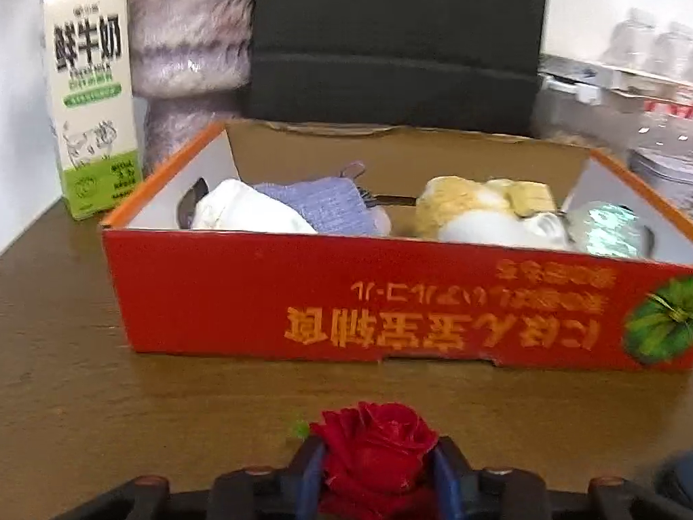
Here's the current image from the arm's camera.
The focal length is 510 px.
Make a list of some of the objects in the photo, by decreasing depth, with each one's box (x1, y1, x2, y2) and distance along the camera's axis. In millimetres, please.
- clear plastic bottle: [601, 7, 655, 69], 458 mm
- blue-grey cloth: [254, 177, 378, 236], 285 mm

